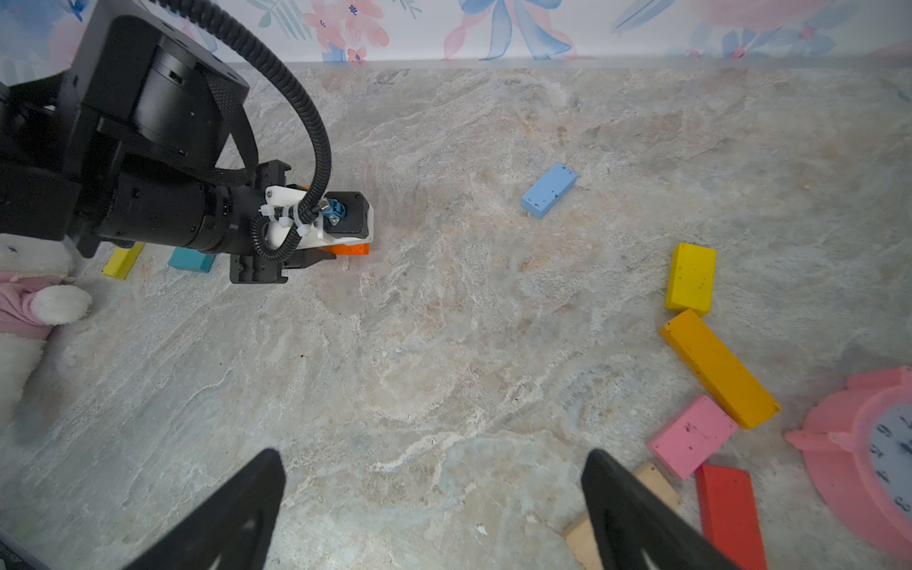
(1) What depth would a depth sensor at the camera report for the yellow brick seen at (x=121, y=262) in metres?
Solution: The yellow brick seen at (x=121, y=262) lies at roughly 0.46 m from the camera.
(2) Teleop here, how wide is the yellow wooden block seen at (x=745, y=400) so I can set the jaws in metres?
Solution: The span of the yellow wooden block seen at (x=745, y=400) from edge to edge is 0.03 m.
(3) How far is the light-blue brick seen at (x=558, y=179) from where the picture was taken in metres?
Solution: The range from the camera to the light-blue brick seen at (x=558, y=179) is 0.37 m.
(4) Give an estimate of the overall length of the pink brick seen at (x=691, y=436). In metres, please.
Solution: Along its longest axis, the pink brick seen at (x=691, y=436) measures 0.06 m.
